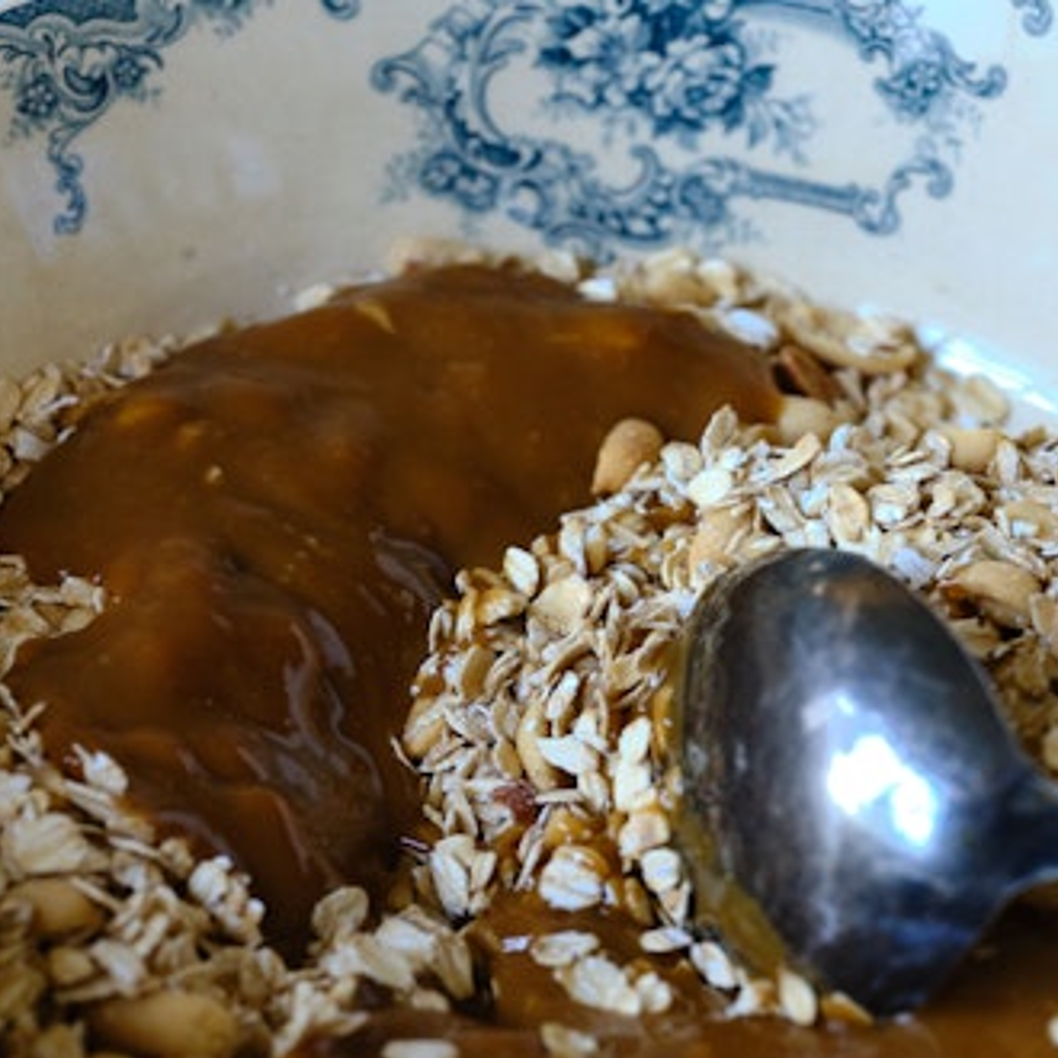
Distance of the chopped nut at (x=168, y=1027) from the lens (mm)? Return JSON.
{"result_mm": 340}
